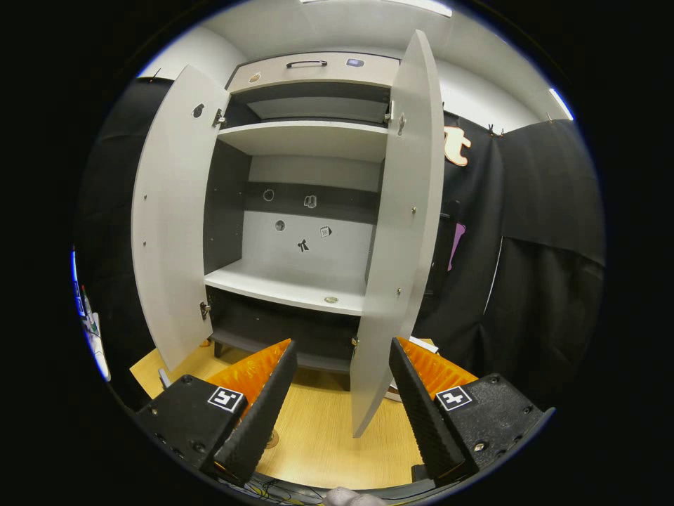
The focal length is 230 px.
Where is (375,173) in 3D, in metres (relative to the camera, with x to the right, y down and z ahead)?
(0.125, -0.296, 0.687)

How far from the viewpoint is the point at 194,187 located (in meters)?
0.478

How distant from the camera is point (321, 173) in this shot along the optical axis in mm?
713

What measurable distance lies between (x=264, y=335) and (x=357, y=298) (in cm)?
35.0

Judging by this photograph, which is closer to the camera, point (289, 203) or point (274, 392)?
point (274, 392)

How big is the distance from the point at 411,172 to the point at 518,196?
1.047 meters

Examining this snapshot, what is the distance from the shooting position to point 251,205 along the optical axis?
0.763 metres

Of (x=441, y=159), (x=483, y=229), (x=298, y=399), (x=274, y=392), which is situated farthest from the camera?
(x=483, y=229)

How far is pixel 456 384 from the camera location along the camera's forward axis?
0.256ft

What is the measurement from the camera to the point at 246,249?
2.618ft

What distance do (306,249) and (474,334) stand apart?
3.591 ft

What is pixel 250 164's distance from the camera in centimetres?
72.8

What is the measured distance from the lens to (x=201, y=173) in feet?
1.612

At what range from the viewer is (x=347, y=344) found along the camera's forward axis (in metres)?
0.668

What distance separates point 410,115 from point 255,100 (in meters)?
0.565

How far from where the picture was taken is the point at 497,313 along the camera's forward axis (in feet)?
3.017

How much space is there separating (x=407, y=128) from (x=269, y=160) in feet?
1.980

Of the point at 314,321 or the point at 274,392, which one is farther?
the point at 314,321

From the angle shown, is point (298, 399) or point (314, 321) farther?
point (314, 321)

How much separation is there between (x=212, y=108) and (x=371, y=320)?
724mm

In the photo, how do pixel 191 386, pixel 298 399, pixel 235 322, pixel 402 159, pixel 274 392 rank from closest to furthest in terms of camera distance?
pixel 191 386 < pixel 274 392 < pixel 402 159 < pixel 298 399 < pixel 235 322

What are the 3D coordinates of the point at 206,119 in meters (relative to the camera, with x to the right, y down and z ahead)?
(-0.350, -0.411, 0.417)

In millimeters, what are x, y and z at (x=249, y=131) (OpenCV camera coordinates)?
(-226, -357, 467)
